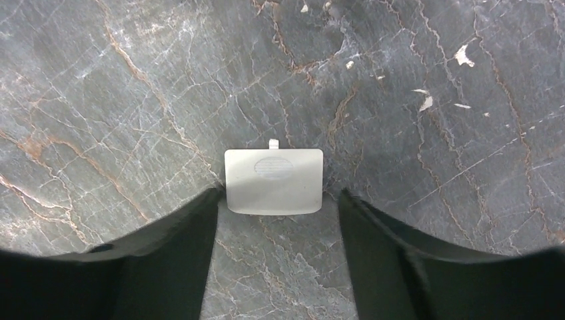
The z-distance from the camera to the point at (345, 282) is 17 cm.
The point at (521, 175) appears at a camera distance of 15 cm.
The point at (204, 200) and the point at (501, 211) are 16 cm apart.
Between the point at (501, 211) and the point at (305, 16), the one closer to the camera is the point at (305, 16).
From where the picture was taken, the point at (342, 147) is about 14 cm away.
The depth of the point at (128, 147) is 15 cm.
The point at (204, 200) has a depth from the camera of 13 cm.
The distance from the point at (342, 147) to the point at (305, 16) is 6 cm.
